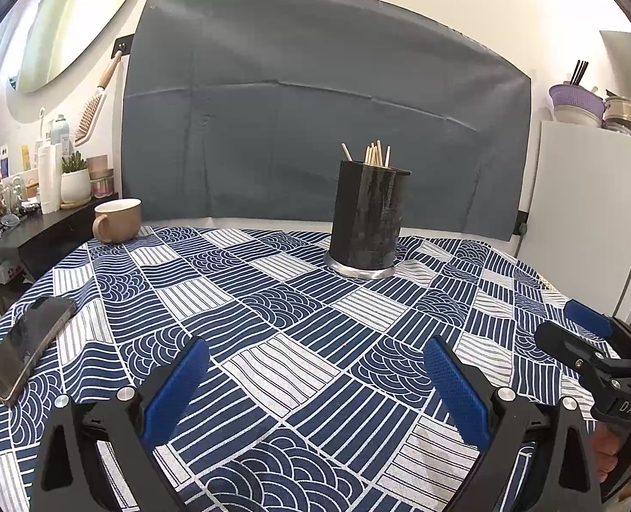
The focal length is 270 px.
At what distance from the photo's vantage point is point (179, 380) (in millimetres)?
78

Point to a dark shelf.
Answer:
(11,237)

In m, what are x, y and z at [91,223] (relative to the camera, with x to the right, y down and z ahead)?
(-0.467, -0.072, 0.405)

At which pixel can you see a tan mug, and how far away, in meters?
[116,220], 0.371 meters

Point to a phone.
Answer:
(26, 347)

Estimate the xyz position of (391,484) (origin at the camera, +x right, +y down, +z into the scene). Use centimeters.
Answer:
(4.8, 14.2, 11.4)

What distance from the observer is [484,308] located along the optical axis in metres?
0.335

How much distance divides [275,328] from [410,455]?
0.572 ft

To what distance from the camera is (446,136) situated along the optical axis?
58.3cm

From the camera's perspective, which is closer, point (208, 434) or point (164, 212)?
point (208, 434)

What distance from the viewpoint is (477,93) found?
0.542m

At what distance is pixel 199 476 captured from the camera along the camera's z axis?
0.346 ft

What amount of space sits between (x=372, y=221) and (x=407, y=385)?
0.751 ft

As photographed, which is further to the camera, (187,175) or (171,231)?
(187,175)

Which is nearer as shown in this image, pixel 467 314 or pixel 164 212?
pixel 467 314

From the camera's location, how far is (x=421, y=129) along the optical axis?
0.568 m

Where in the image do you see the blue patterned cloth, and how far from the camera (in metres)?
[273, 327], 0.258 metres

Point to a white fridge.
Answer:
(592, 224)

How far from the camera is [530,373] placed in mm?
202

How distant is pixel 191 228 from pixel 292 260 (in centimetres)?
23.3

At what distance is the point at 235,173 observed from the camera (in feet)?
1.798

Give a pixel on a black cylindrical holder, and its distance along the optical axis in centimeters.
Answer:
(367, 218), 36.3 centimeters

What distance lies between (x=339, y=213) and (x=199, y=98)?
0.410 m
